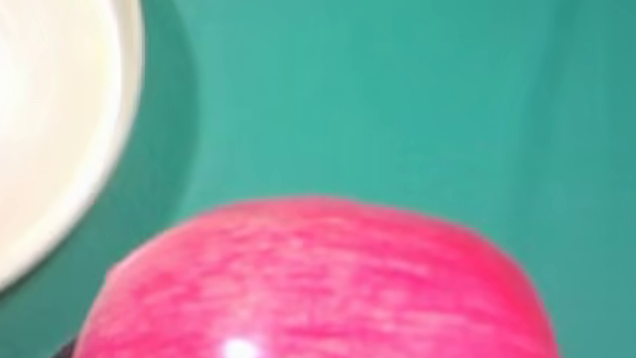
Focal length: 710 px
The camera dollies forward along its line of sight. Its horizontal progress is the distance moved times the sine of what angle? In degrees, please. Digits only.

14

